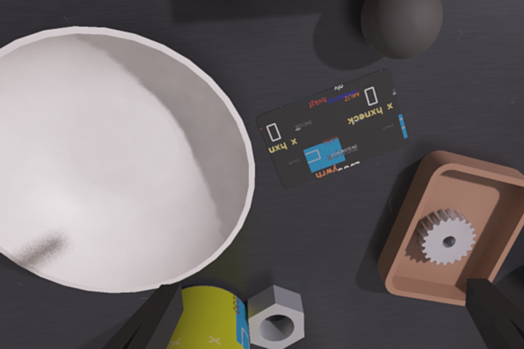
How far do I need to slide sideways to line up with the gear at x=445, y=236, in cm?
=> Right: 8.7 centimeters.
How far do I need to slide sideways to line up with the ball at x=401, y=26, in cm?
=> Right: 4.0 centimeters.
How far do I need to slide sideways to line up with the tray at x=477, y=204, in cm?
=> Right: 11.2 centimeters.
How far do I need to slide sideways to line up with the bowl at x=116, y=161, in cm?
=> Left: 12.0 centimeters.
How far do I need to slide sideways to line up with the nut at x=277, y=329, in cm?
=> Left: 2.9 centimeters.
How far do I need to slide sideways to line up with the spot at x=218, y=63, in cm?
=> Left: 5.8 centimeters.
